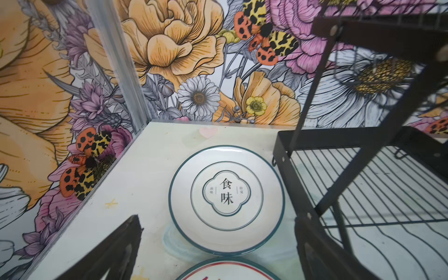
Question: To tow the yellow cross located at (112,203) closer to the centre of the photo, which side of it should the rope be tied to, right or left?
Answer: Right.

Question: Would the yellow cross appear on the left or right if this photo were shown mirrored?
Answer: Right.

